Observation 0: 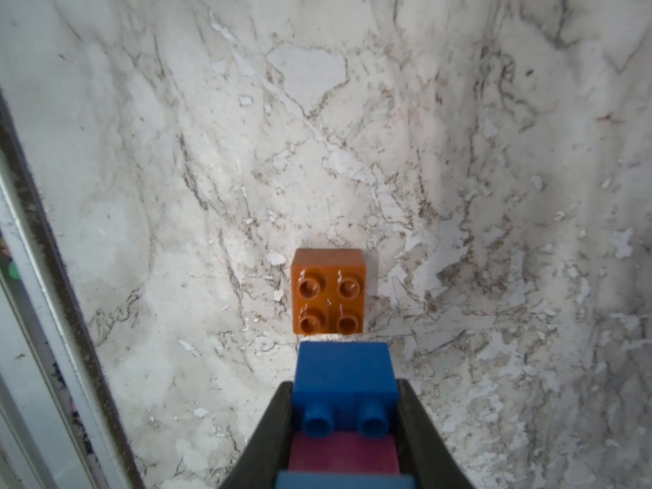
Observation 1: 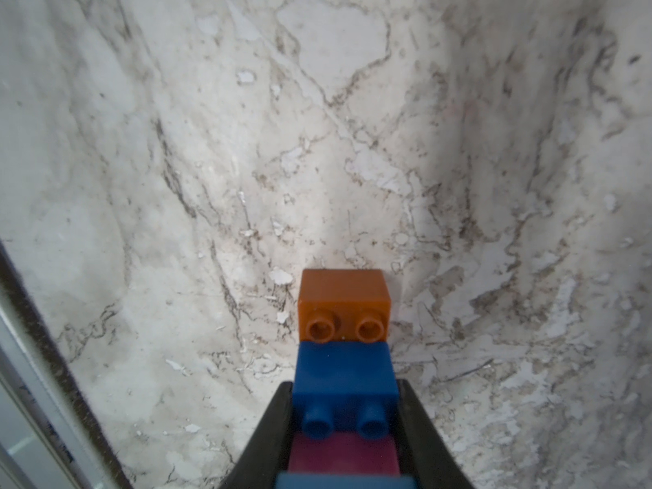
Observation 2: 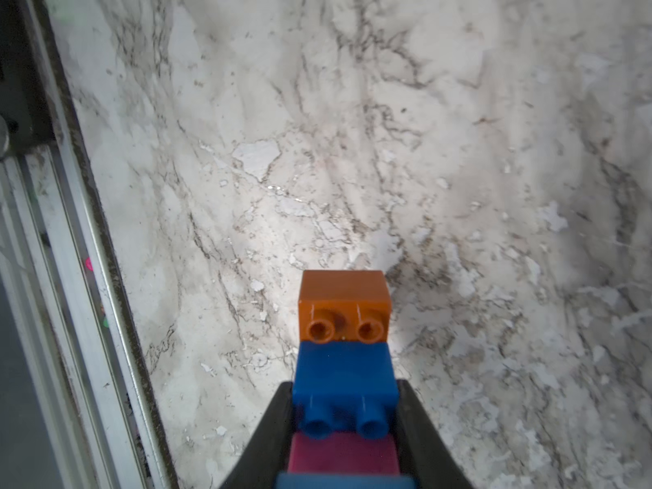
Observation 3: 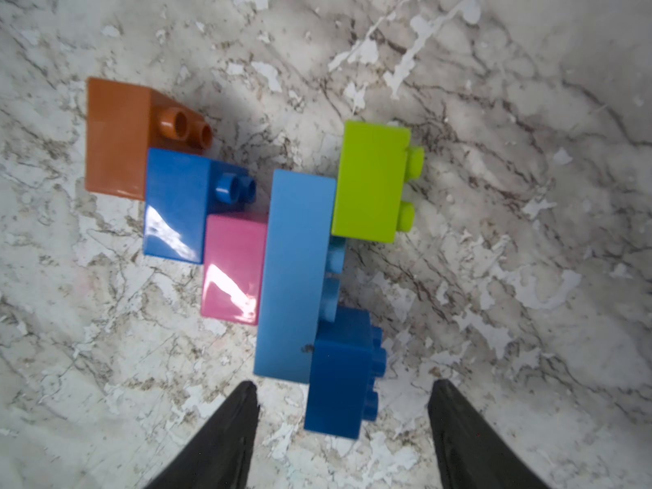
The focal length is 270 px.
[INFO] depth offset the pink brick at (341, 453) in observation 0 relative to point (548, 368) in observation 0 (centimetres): -8.0
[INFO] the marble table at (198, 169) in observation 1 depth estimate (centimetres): 9.3
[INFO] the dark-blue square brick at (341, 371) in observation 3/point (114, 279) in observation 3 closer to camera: dark-blue square brick at (341, 371) in observation 3
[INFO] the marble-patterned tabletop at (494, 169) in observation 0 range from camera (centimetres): 12.0
